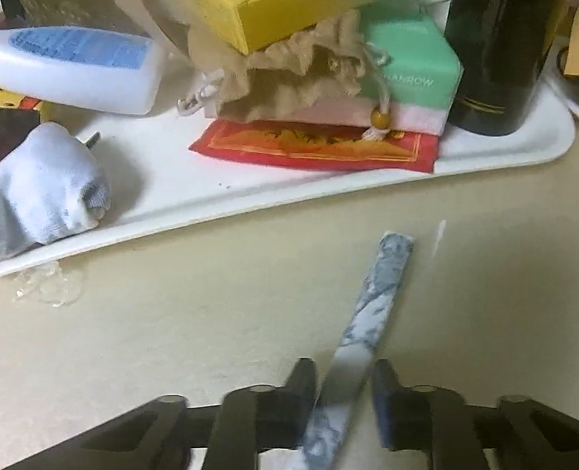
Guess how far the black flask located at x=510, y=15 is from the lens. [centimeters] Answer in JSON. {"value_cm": 17.3}
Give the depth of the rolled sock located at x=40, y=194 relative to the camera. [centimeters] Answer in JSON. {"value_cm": 19.2}
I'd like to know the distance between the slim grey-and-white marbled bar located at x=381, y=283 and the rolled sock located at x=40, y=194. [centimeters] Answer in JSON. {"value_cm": 17.9}
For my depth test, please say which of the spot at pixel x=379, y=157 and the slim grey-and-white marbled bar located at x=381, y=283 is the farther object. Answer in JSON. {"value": "spot at pixel x=379, y=157"}
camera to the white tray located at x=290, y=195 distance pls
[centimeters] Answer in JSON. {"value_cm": 19.6}
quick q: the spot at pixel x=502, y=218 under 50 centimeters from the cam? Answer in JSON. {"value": true}
